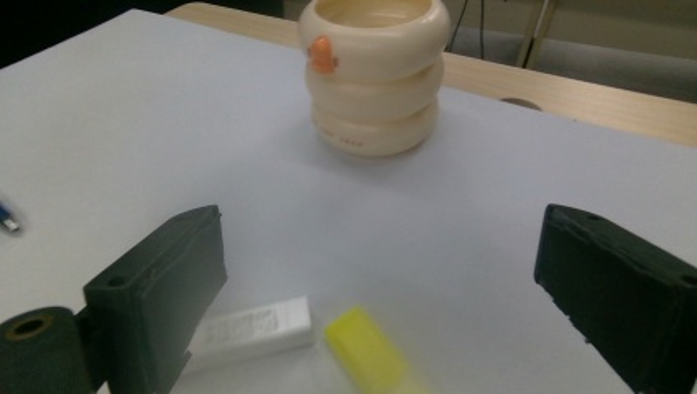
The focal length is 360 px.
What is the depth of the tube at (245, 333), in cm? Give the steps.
True size ≈ 2.3 cm
Endpoints: (240, 311), (251, 357)
Size in the image = sqrt((251 - 240)^2 + (357 - 311)^2) = 47 px
Distance from the camera = focal length * true size / size in the image = 360 * 2.3 / 47 = 17.6 cm
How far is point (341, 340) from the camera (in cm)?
17.4
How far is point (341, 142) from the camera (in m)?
0.268
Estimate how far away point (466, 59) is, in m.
0.409
